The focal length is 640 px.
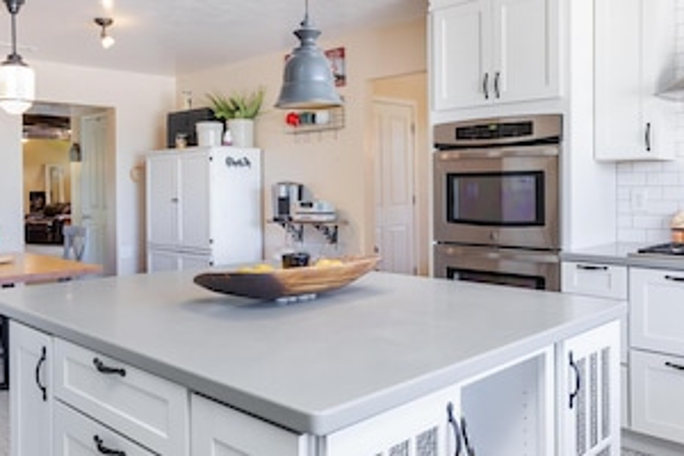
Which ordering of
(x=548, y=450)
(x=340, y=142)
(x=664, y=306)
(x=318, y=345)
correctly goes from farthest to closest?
(x=340, y=142) > (x=664, y=306) > (x=548, y=450) > (x=318, y=345)

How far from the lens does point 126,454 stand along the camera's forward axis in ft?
4.48

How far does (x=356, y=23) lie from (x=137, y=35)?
1686 millimetres

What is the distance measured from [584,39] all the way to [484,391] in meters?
2.27

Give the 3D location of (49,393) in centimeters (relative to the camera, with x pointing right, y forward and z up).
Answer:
(-76, 164, -42)

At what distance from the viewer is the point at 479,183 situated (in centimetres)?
354

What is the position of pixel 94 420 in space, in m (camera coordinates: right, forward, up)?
(-0.57, 1.48, -0.44)

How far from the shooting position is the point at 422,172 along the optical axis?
6219 millimetres

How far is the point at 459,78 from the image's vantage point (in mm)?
3596

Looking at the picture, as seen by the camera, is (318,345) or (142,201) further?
(142,201)

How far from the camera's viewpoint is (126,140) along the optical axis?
639 centimetres

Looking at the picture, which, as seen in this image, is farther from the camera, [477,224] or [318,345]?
[477,224]

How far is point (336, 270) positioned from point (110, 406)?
709mm

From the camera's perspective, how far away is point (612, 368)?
1870 millimetres

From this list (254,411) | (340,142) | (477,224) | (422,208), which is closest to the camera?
(254,411)

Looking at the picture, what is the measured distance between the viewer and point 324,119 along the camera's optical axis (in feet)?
17.1

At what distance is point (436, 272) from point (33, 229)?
8544 mm

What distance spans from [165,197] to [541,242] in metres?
3.77

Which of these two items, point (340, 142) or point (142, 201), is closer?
point (340, 142)

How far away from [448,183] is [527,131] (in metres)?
0.54

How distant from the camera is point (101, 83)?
616cm

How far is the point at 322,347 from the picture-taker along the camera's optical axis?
134cm

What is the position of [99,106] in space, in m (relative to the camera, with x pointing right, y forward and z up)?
(-2.42, 6.19, 1.22)
